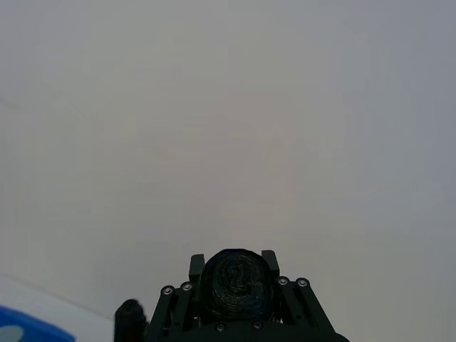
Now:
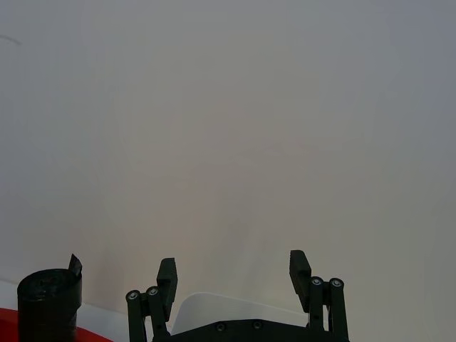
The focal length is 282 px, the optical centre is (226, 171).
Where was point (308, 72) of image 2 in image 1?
[382, 167]
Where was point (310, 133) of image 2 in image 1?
[388, 213]
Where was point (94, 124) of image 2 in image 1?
[214, 207]
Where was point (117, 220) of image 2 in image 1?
hidden
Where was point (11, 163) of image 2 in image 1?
[151, 235]
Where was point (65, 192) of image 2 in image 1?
[188, 258]
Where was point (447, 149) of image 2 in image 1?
out of view
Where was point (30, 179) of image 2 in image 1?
[163, 248]
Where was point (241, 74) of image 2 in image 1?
[328, 170]
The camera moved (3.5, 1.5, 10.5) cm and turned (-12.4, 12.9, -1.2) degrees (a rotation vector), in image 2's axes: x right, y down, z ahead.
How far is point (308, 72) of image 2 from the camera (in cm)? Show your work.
Same point in image 1: (382, 167)
Lens distortion: small
Corrected for the turn = (382, 167) rotated by (12.4, -12.9, 1.2) degrees = (310, 110)
Shift in y = 110 - 72 = 38 px
Pixels from centre = 110 - 171 = -61 px
Depth = (focal length * move down - pixels from centre * move ahead) / shift = (282 * 1.5 - (-61) * 10.5) / 38 = (423 - (-640.5)) / 38 = 1063.5 / 38 = 28.0 cm
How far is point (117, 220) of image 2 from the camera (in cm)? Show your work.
Same point in image 1: hidden, so can't triangulate
Depth by eye ≈ 36.3 cm
